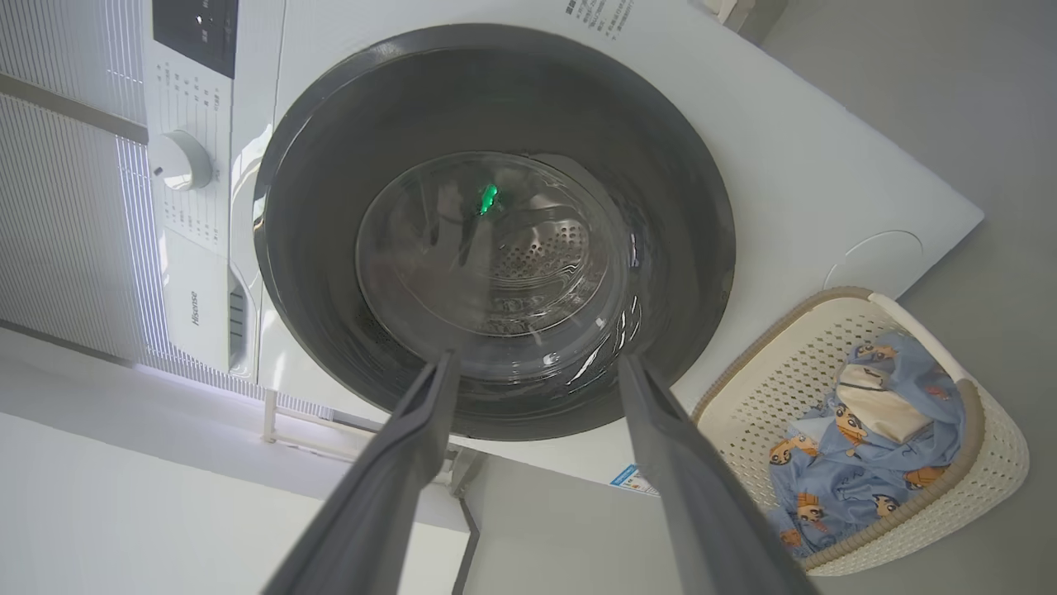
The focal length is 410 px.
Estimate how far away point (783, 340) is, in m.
0.45
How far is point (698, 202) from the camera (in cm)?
33.2
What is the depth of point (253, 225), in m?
0.41
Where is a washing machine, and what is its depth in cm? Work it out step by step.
Pixel: (541, 187)
Endpoints: (159, 245), (954, 245)
Span in the image = 954 - 159 = 795 px
Real span ~ 83.4 cm
Distance = focal length * real span / span in the image = 410 * 83.4 / 795 = 43.0 cm
